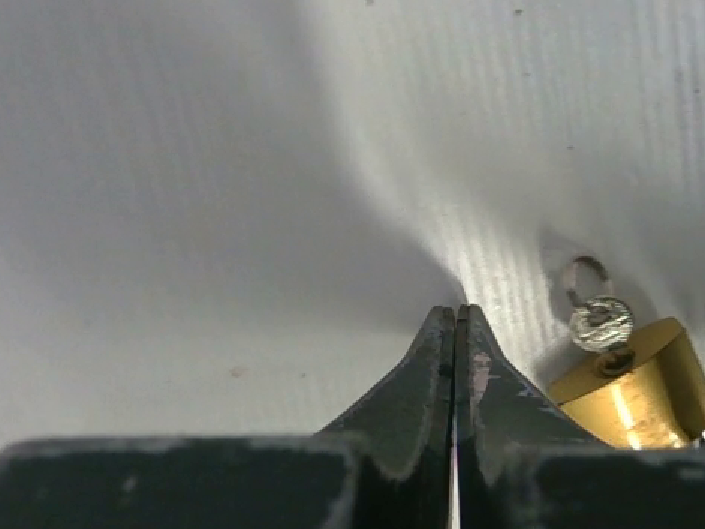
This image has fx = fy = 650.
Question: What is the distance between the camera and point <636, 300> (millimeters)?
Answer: I'd estimate 152 mm.

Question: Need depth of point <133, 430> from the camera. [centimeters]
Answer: It's roughly 15.5 cm from the lens.

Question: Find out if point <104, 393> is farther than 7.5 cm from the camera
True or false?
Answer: True.

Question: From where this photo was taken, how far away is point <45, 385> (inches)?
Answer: 5.9 in or so.

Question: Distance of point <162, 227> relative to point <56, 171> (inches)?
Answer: approx 0.8 in

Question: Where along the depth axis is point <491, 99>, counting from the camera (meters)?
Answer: That's 0.135 m.

